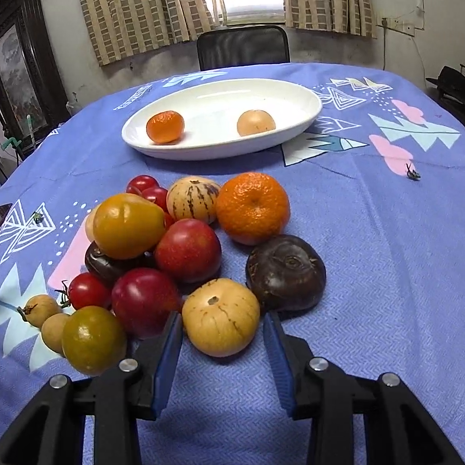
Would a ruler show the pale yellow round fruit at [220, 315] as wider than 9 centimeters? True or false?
False.
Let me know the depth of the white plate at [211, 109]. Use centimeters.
Measured from the camera, the white plate at [211, 109] is 33 centimeters away.
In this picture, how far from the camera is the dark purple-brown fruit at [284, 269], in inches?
The camera sees the dark purple-brown fruit at [284, 269] at a depth of 5 inches.
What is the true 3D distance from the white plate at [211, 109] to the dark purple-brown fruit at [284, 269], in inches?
The distance separating the white plate at [211, 109] and the dark purple-brown fruit at [284, 269] is roughly 12 inches.
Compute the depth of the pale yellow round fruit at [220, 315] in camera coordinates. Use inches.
The depth of the pale yellow round fruit at [220, 315] is 4 inches.
